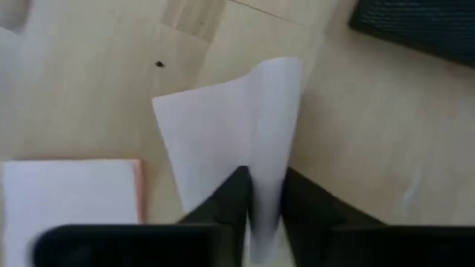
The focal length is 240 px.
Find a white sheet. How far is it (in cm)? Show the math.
Position in the image: (226, 122)
Edge pixels: (226, 82), (273, 239)
Apparent size = sqrt((273 - 226)**2 + (239 - 82)**2) = 164 px
Actual size ~ 6.9 cm
Distance = focal length * actual size / apparent size = 240 * 6.9 / 164 = 10.1 cm
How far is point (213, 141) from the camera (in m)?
0.112
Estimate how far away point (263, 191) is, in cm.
8.8
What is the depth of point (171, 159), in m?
0.117
